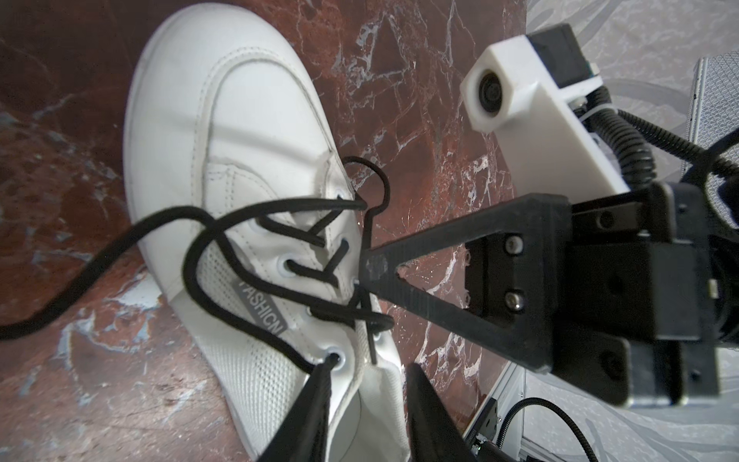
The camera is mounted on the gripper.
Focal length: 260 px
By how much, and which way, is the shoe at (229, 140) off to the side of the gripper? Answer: left 0.05m
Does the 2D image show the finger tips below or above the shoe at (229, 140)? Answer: below
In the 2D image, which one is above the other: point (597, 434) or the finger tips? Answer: the finger tips
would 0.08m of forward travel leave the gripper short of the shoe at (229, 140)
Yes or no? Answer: no
